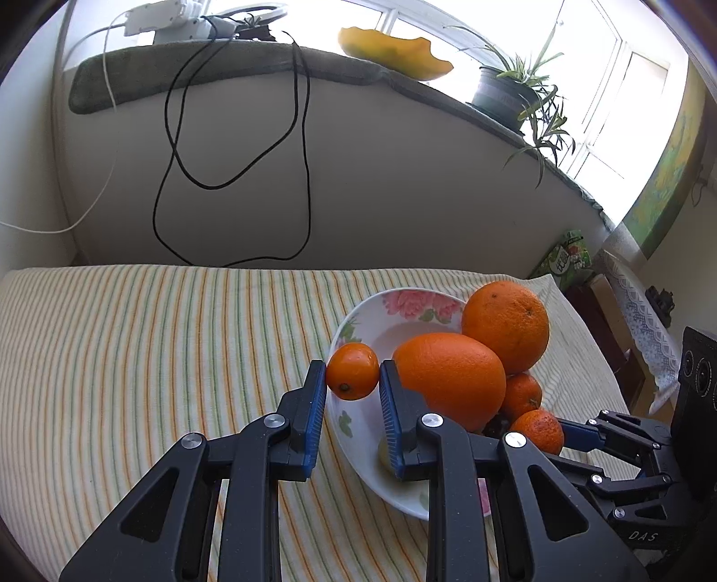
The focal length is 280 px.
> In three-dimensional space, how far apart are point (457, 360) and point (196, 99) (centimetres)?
Around 36.0 centimetres.
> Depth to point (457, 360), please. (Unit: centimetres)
Around 13.3 centimetres.
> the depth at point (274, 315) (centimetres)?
Around 19.7 centimetres.
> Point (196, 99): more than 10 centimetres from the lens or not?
Yes.
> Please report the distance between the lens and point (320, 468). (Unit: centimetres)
Around 13.5 centimetres.
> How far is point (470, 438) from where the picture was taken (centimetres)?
Around 7.2 centimetres.
